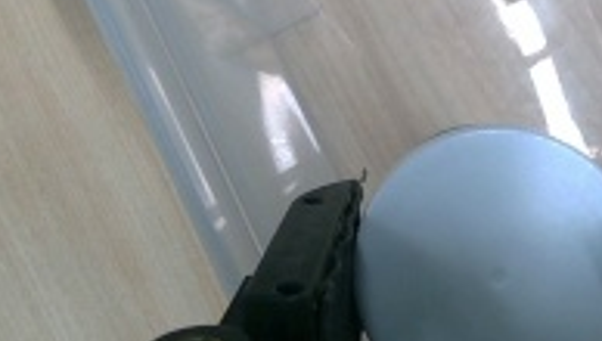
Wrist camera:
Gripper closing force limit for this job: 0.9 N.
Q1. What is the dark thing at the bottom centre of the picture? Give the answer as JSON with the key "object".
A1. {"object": "black gripper finger"}

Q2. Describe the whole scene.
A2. A black gripper finger reaches up from the bottom of the view, right beside a smooth, pale blue-grey round object. Behind them is a clear plastic item, like a tray or box, on a light wood-grain surface. Bright reflections show on the plastic and at the upper right.

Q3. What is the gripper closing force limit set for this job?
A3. 0.9 N

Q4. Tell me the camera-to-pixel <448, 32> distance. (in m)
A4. approx. 0.190 meters

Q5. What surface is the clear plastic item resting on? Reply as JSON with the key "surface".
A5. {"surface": "light wood-grain surface"}

